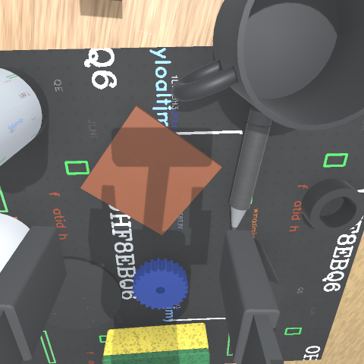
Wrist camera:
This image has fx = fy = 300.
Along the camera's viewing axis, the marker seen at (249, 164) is 0.239 m out.
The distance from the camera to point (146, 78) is 0.221 m.
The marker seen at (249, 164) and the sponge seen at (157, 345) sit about 0.224 m from each other.
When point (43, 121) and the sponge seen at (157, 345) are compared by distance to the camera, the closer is point (43, 121).
